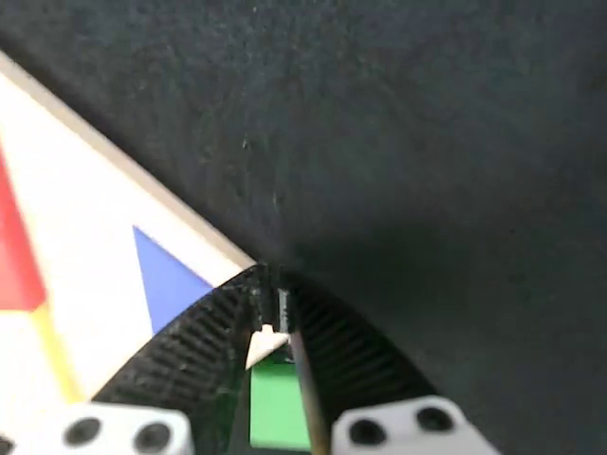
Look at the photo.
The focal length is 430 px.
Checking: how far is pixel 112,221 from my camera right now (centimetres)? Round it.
12
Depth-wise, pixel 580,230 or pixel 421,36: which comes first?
pixel 421,36
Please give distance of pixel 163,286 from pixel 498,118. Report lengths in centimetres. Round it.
11
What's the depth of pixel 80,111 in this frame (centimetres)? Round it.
11
